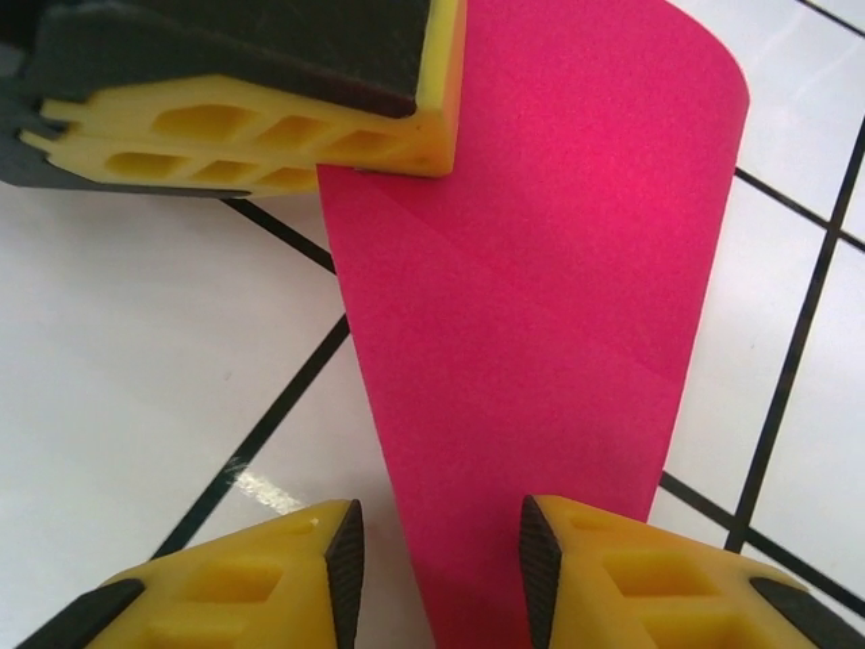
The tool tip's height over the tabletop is 0.7 inches.
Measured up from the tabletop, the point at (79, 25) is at 3.1 inches.
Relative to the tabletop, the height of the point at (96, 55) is 3.1 inches.
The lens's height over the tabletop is 4.5 inches.
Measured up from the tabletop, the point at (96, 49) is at 3.2 inches.
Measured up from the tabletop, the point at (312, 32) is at 3.0 inches.
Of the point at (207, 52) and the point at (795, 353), the point at (207, 52) is higher.
